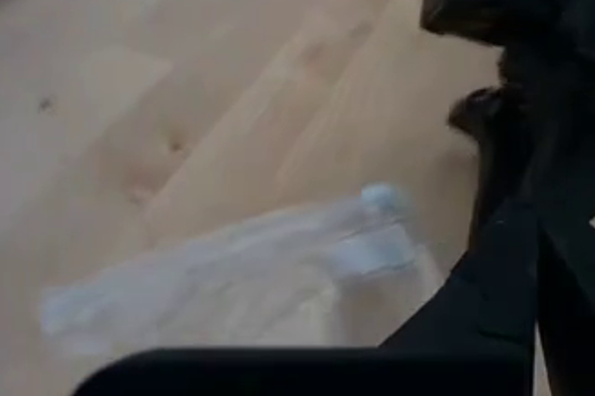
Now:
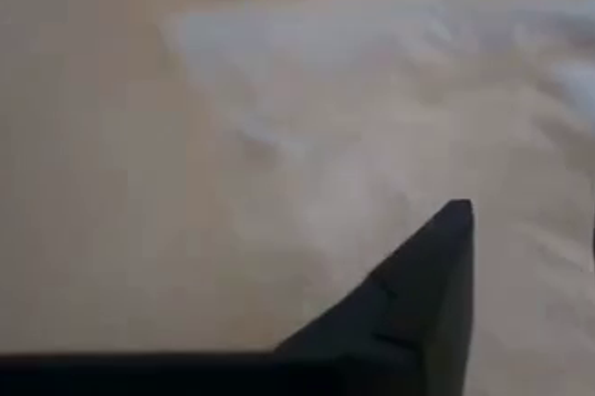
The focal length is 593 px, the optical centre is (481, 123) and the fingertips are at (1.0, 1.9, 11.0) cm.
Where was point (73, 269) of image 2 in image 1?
out of view
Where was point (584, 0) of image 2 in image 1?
[355, 197]
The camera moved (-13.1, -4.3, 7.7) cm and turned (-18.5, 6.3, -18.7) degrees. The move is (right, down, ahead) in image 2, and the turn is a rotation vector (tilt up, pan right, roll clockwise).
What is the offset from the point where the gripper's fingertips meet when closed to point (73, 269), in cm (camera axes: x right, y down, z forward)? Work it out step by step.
In image 1: out of view, so can't triangulate
Depth by eye ≈ 11.6 cm
Right of the camera = (x − centre x) × depth ÷ focal length = (73 − 481) × 11.6 ÷ 593 = -8.0 cm
Down from the camera = (y − centre y) × depth ÷ focal length = (269 − 123) × 11.6 ÷ 593 = 2.9 cm
Offset = (right, down, depth) − fingertips = (-8.0, 2.9, 11.6) − (1.0, 1.9, 11.0) = (-9.0, 1.0, 0.6) cm
Is that point where the fingertips would close? no
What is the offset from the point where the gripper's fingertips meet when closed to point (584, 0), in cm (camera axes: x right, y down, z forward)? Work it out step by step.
In image 1: (355, 197)
Lens distortion: small
Corrected for the turn = (355, 197) rotated by (18.5, -6.3, 18.7) degrees = (296, -52)
Parallax in x = 296 − 584 = -288 px
Pixels from centre = 296 − 481 = -185 px
Depth = (focal length × move right − pixels from centre × move ahead) ÷ parallax = (593 × (-13.1) − (-185) × 7.7) ÷ (-288) = (-7768.3 − (-1424.5)) ÷ (-288) = -6343.8 ÷ (-288) = 22.0 cm
Right of the camera = (x − centre x) × depth ÷ focal length = (584 − 481) × 22.0 ÷ 593 = 3.8 cm
Down from the camera = (y − centre y) × depth ÷ focal length = (0 − 123) × 22.0 ÷ 593 = -4.6 cm
Offset = (right, down, depth) − fingertips = (3.8, -4.6, 22.0) − (1.0, 1.9, 11.0) = (2.8, -6.5, 11.0) cm
Is that point where the fingertips would close? no
